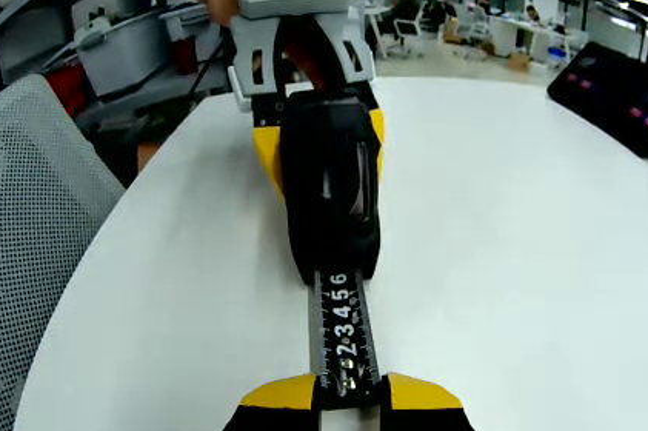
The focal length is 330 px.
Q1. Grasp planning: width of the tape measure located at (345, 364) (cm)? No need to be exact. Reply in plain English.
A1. The real width of the tape measure located at (345, 364) is roughly 2 centimetres.

